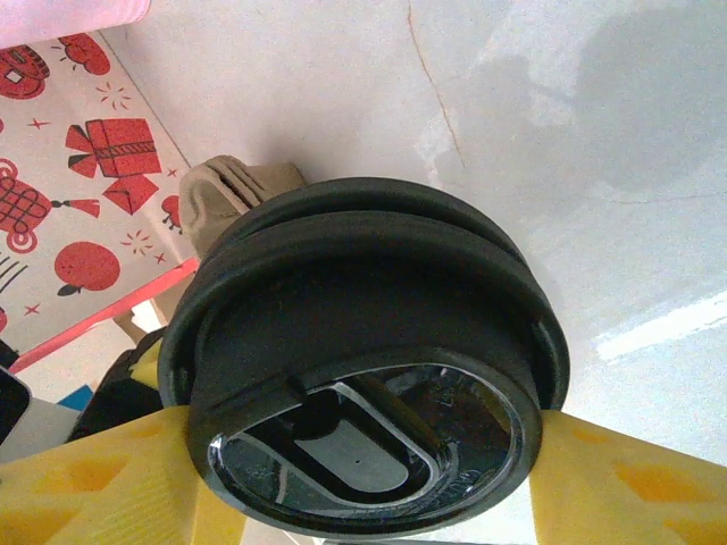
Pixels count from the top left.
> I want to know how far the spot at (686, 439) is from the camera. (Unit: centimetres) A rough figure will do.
19 cm
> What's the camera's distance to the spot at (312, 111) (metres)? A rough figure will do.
0.24 m
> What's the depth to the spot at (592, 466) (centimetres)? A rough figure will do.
7 cm
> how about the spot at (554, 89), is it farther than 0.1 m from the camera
yep
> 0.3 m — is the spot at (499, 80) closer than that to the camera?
yep
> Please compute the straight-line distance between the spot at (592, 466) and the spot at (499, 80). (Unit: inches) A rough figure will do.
5 in
